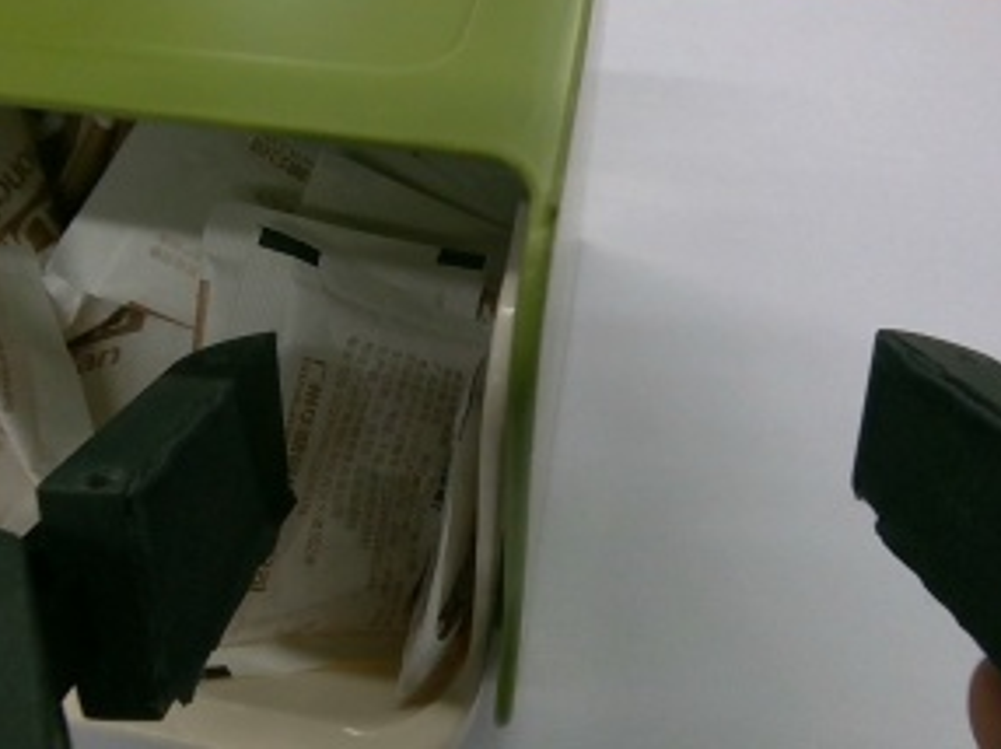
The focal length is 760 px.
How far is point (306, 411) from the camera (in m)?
0.12
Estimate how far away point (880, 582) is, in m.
0.17
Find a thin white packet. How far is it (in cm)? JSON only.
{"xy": [379, 351], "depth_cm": 11.5}
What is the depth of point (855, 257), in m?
0.23
